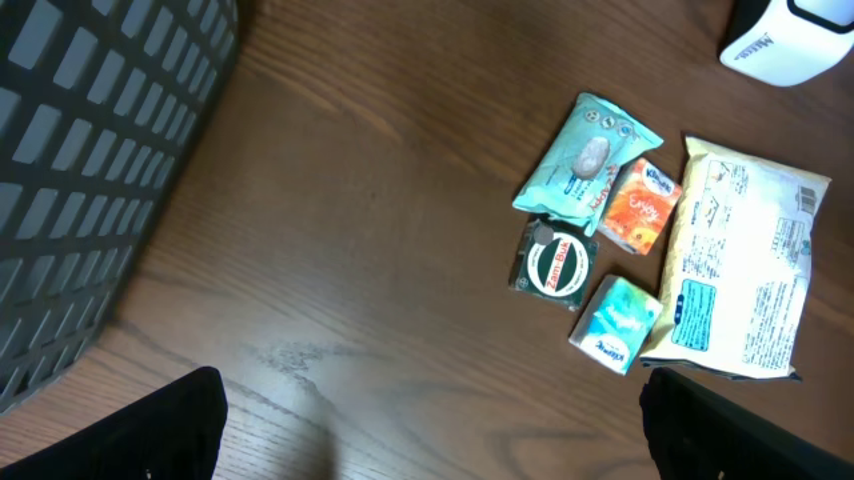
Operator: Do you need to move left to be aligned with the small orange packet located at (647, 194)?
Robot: Nope.
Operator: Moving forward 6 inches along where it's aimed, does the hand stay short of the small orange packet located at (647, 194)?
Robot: Yep.
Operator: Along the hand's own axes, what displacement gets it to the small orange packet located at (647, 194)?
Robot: 7.6 inches to the right / 2.3 inches down / 11.4 inches forward.
